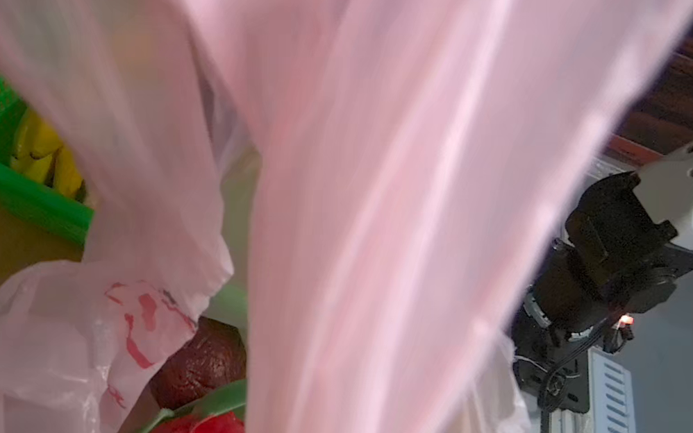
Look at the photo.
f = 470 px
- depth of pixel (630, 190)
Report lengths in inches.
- About 17.0 in
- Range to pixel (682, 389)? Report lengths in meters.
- About 0.533 m
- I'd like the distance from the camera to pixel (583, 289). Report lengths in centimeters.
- About 46.3 cm
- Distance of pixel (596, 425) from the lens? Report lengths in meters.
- About 0.465 m
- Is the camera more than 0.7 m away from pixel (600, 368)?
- No
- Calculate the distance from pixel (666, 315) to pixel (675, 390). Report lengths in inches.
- About 3.6 in
